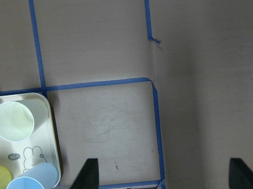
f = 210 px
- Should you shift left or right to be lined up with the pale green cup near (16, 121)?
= left
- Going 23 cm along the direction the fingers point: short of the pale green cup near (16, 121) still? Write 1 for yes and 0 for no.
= 1
